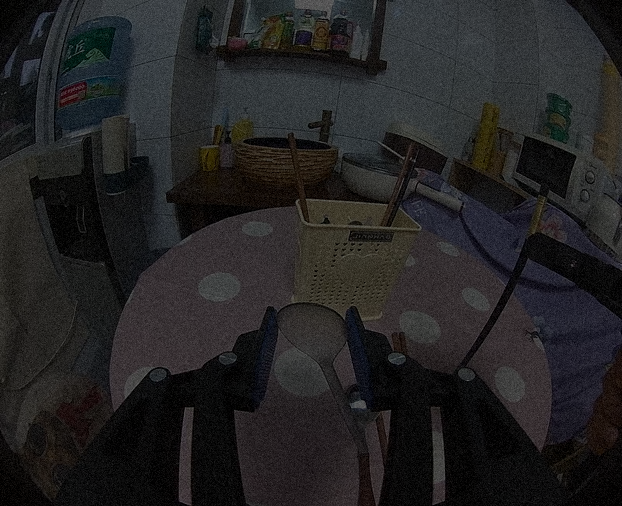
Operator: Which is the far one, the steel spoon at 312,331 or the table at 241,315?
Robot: the table
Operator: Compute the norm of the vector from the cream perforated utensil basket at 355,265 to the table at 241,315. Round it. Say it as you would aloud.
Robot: seventeen centimetres
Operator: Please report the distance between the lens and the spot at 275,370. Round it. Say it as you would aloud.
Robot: twenty-five centimetres
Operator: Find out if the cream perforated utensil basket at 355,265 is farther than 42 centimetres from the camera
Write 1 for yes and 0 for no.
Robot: 0
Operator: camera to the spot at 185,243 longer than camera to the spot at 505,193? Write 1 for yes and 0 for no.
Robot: 0
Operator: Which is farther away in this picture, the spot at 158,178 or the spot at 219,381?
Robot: the spot at 158,178
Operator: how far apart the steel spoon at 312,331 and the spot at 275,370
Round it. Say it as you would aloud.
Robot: seventeen centimetres
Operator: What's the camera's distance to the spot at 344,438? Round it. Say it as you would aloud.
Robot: nineteen centimetres
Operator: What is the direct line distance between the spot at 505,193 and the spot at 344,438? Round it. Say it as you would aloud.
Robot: one hundred twenty-four centimetres
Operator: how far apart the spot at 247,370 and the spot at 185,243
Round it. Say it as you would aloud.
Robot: forty-four centimetres
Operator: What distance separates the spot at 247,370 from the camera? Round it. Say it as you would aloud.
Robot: seven centimetres
